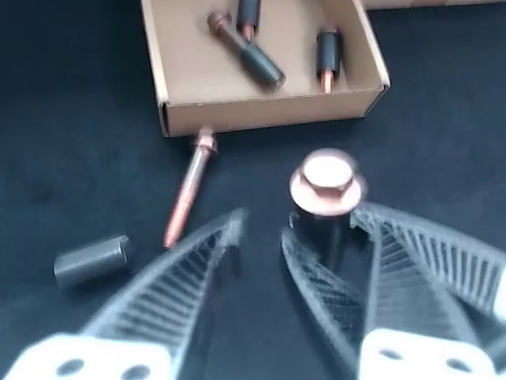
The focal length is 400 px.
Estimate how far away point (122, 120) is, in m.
0.243
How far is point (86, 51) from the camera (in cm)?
25.9
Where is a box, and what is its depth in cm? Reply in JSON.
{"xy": [202, 86], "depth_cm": 25.5}
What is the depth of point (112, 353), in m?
0.074
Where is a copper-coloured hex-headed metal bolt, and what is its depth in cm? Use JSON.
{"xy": [256, 63], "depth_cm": 25.6}
